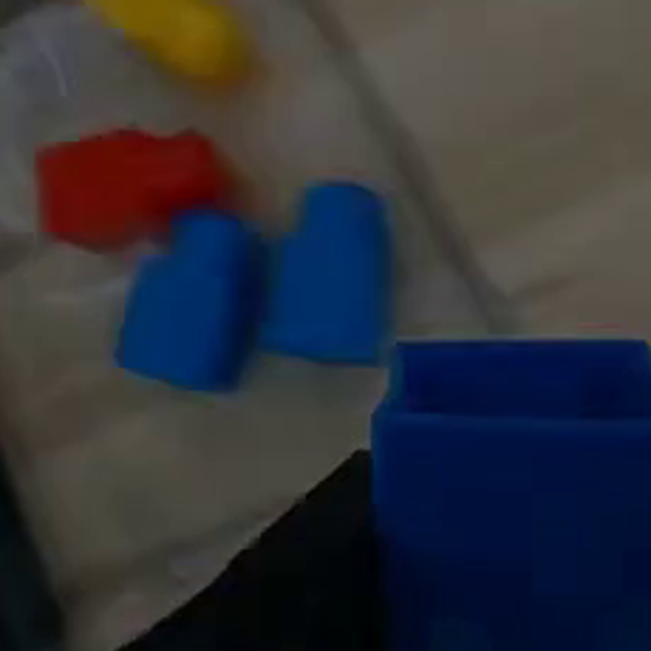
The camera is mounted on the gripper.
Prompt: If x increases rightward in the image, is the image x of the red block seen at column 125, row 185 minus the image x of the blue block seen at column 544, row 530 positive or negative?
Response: negative

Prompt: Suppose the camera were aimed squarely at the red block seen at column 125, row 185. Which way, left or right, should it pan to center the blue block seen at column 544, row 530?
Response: right

